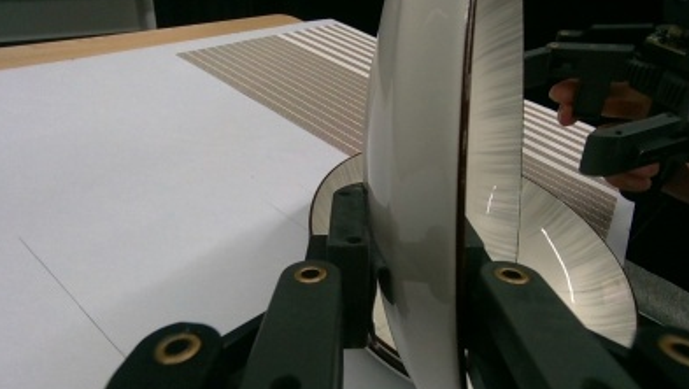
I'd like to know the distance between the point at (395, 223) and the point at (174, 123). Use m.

0.294

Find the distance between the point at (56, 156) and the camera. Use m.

0.261

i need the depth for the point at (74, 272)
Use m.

0.197

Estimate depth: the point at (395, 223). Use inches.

2.9

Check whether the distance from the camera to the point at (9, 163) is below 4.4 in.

Nope

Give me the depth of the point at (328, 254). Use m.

0.082

